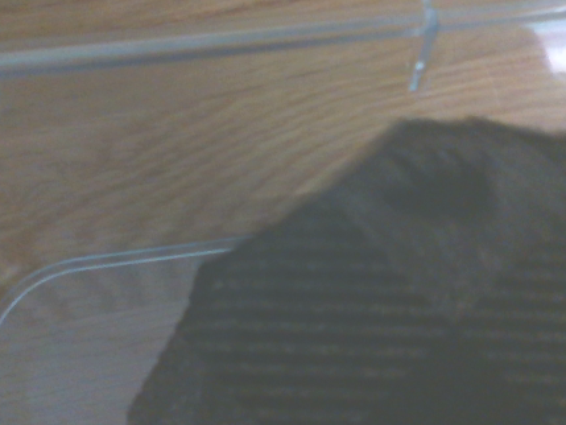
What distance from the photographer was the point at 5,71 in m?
0.19

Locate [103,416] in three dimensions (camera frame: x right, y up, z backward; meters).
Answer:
(-0.039, -0.044, -0.175)

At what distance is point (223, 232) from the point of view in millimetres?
185

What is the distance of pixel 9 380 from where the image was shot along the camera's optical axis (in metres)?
0.18

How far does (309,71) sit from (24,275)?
0.269ft

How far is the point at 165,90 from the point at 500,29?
84 millimetres

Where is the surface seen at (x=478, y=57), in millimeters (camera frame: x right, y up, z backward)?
(48, 38, -198)

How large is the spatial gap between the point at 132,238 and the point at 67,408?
0.04 metres

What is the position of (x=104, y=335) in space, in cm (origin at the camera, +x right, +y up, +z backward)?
(-4.0, -2.7, -18.0)

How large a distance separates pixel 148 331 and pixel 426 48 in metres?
0.10

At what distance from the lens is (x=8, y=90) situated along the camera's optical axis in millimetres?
190

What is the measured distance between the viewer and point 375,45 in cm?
19.7

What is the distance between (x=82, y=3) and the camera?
0.634 ft

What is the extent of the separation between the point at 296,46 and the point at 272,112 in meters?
0.02

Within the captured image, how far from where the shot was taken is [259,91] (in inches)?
7.60

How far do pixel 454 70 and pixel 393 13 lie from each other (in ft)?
0.07

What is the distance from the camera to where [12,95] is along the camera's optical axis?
0.19 meters

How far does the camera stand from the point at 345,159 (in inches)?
7.45
